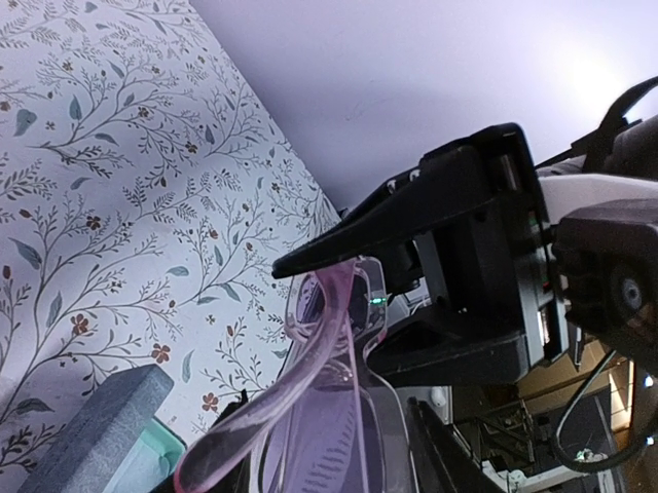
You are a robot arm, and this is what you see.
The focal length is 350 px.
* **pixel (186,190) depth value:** 36.2 cm
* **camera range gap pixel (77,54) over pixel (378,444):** 20.7 cm
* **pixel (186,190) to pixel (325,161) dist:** 37.9 cm
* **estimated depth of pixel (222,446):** 6.4 cm
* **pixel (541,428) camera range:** 271.1 cm
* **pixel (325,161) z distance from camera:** 69.3 cm
